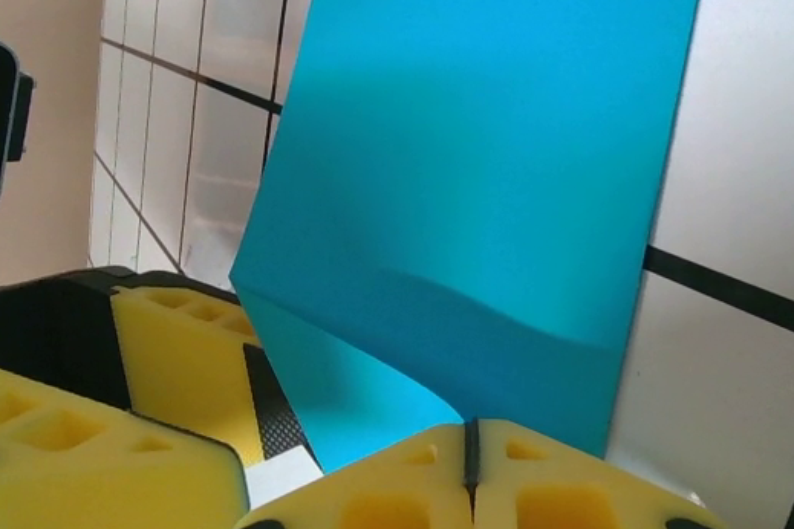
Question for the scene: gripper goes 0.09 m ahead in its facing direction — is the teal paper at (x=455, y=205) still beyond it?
no
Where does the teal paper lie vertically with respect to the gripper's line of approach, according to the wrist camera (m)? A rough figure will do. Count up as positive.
+0.02
